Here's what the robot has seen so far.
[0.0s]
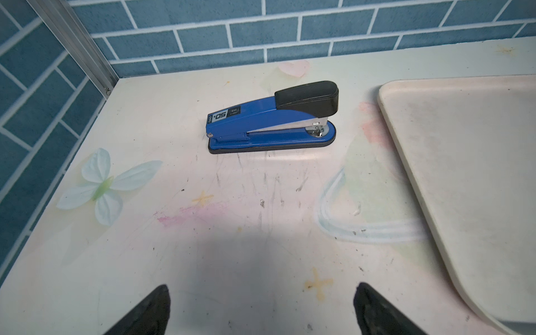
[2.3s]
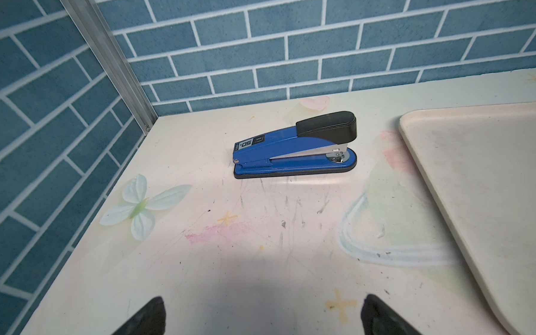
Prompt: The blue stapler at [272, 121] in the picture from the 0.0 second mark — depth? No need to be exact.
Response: 21 cm

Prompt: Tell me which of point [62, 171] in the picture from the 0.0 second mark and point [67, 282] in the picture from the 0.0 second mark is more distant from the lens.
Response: point [62, 171] in the picture from the 0.0 second mark

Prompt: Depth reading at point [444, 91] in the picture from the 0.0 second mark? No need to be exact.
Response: 28 cm

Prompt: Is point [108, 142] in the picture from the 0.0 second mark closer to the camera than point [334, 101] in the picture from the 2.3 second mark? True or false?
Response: true

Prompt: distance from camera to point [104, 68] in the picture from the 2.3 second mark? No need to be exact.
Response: 37 cm

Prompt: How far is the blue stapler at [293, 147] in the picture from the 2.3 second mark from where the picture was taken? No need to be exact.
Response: 23 cm

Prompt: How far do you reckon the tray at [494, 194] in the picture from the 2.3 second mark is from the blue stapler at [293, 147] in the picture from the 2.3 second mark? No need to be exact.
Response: 21 cm

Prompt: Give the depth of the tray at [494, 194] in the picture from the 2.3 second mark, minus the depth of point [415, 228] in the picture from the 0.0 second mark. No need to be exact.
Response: 3 cm

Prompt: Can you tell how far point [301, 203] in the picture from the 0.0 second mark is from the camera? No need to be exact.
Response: 19 cm

